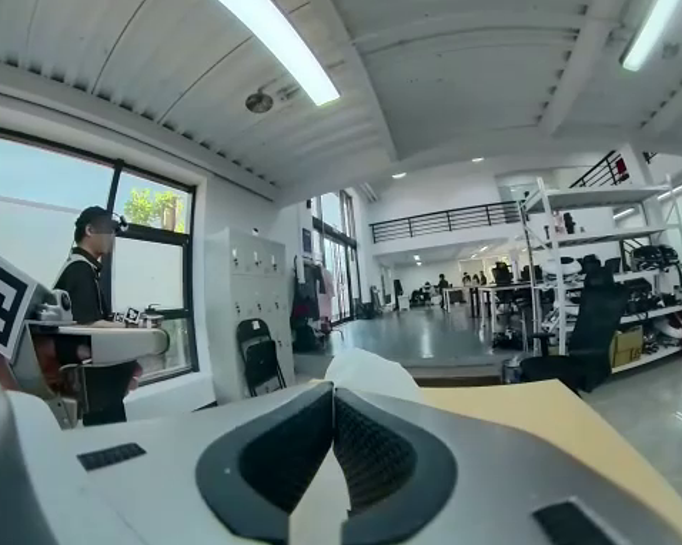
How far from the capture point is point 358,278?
4.768m

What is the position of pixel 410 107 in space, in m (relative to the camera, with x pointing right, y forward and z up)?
(0.654, 1.734, 1.577)

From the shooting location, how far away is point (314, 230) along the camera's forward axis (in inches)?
162.56

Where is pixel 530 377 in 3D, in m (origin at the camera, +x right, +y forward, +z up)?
(1.249, 1.056, -0.678)

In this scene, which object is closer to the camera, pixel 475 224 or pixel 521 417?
pixel 521 417

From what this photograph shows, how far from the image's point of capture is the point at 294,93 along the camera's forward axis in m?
1.500

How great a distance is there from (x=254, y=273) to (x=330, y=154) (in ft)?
5.403

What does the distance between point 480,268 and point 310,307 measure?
3783mm

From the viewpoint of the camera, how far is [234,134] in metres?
1.872

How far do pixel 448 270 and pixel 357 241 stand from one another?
2173mm

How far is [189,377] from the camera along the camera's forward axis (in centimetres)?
178.8

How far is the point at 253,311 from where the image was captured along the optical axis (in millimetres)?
1989

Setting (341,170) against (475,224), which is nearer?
(341,170)

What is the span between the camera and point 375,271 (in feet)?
15.478

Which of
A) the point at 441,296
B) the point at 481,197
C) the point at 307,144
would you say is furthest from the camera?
the point at 441,296

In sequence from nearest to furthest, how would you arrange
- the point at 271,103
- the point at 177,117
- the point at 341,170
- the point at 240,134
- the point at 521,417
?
the point at 521,417 → the point at 271,103 → the point at 177,117 → the point at 240,134 → the point at 341,170

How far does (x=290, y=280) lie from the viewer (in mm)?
3138

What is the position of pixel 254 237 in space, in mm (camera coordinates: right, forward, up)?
(-897, 2145, 369)

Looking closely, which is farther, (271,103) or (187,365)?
(187,365)

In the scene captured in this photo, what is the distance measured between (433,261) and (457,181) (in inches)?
71.63

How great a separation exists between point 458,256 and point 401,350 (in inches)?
116.27

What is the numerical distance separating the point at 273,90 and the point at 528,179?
481.6 cm

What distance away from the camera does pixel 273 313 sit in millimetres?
2235
